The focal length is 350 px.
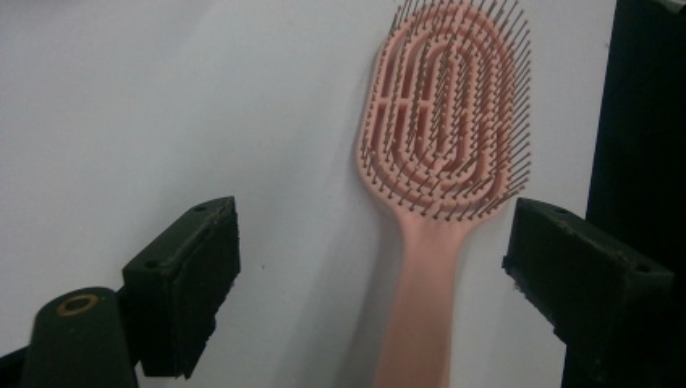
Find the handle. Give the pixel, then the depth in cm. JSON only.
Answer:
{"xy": [421, 307], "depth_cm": 12.5}

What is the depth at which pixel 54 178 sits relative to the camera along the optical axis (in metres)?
0.163

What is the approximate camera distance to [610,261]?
0.067 metres

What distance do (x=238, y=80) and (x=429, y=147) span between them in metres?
0.106

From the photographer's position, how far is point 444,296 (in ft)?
0.413

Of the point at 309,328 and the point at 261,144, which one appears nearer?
the point at 309,328

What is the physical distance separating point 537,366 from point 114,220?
192mm

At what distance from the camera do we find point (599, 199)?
17.5 centimetres

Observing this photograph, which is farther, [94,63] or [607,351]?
[94,63]

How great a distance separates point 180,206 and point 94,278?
4.5 centimetres

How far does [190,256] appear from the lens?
0.070 metres

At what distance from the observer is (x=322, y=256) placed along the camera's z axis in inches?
6.05

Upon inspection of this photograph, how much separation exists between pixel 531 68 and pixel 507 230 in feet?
0.316

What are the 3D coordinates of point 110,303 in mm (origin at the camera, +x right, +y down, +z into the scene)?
(-41, 19, 61)

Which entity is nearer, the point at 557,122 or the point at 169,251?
the point at 169,251

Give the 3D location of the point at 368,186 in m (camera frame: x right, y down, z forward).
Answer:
(0.011, -0.003, 0.151)

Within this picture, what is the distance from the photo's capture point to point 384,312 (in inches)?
5.76

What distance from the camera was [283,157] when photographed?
0.170 m
